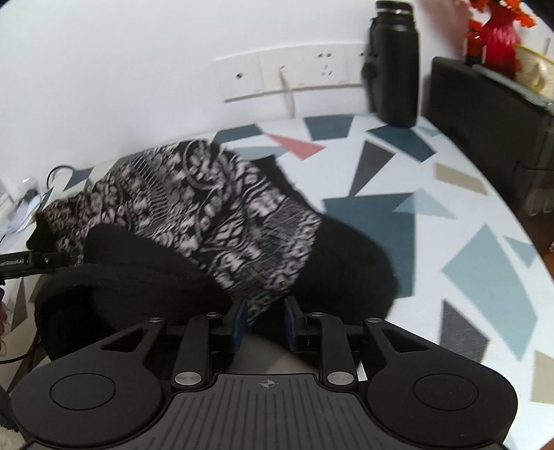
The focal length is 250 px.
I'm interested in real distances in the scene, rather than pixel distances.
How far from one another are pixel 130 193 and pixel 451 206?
0.418 m

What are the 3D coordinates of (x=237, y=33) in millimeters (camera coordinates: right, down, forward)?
(-51, -398, 376)

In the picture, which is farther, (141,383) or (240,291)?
(240,291)

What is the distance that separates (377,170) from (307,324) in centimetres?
29.6

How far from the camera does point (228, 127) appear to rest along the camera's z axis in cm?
52.5

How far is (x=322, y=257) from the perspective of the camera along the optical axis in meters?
0.198

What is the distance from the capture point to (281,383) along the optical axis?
0.056 metres

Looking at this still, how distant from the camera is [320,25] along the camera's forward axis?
0.356 meters

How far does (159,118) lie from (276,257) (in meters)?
0.483

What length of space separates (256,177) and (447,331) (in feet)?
0.737

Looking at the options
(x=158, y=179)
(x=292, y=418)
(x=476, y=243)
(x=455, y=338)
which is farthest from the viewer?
(x=158, y=179)

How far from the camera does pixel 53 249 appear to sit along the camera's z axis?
12.39 inches

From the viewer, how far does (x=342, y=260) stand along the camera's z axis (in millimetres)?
197

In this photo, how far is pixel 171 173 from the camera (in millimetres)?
273

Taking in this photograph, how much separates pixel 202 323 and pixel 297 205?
174mm

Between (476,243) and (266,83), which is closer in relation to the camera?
(476,243)

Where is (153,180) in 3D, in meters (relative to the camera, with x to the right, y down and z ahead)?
(-0.144, -0.079, 0.307)

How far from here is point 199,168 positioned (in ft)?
0.899

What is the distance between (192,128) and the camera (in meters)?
0.525

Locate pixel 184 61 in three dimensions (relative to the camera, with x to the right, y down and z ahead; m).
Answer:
(-0.162, -0.364, 0.416)

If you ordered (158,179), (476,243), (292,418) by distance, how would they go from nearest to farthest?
(292,418)
(476,243)
(158,179)

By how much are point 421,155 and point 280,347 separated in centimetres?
35.0

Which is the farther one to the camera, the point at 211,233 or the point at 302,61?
the point at 302,61
